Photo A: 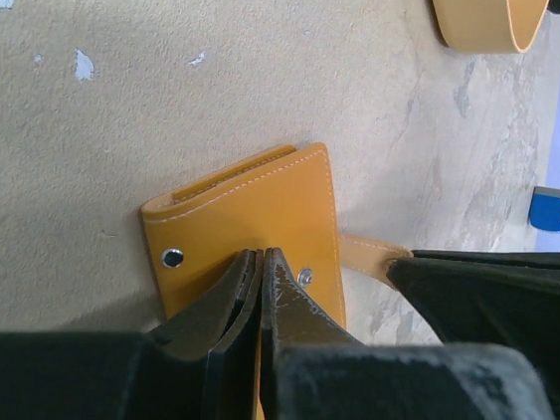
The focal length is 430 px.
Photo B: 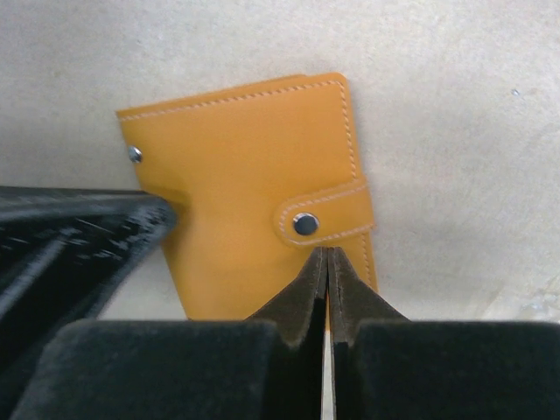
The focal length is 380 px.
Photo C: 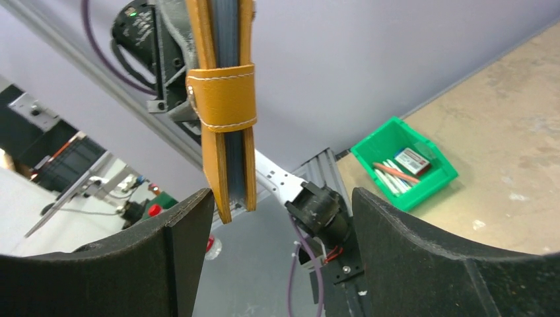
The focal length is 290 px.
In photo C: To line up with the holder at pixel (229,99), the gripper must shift left.
